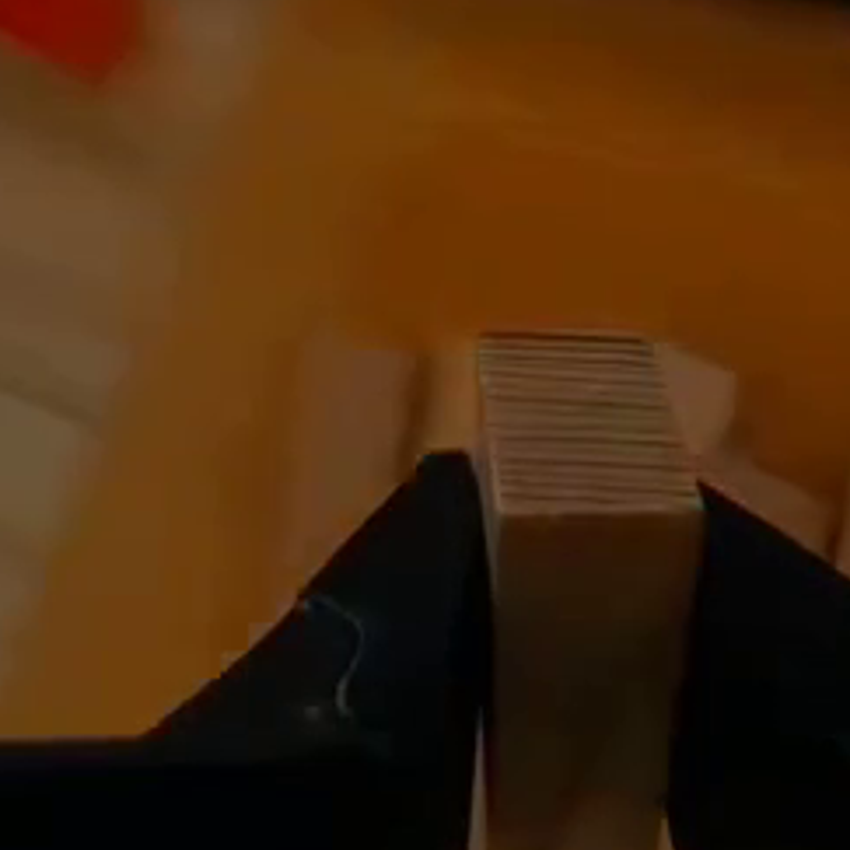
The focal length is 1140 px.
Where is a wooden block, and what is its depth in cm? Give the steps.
Location: (575, 589)
Edges: (494, 633), (683, 633)
Apparent size = 683 - 494 = 189 px
Real size: about 1.3 cm
Distance = focal length * real size / apparent size = 1140 * 1.3 / 189 = 7.8 cm
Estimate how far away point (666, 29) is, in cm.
20.8
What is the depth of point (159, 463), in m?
0.237
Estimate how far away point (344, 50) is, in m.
0.244
